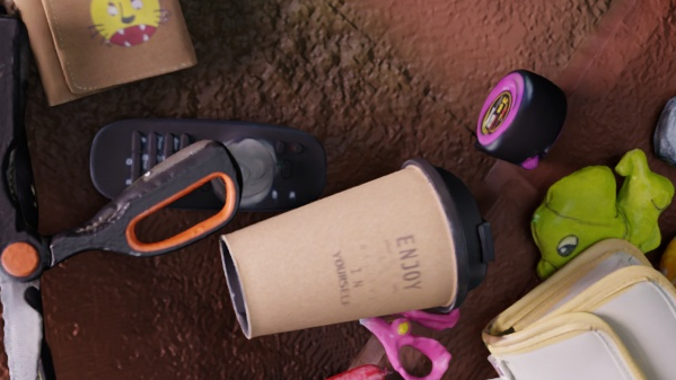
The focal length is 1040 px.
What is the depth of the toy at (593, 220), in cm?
67.9
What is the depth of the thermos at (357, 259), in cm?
59.8
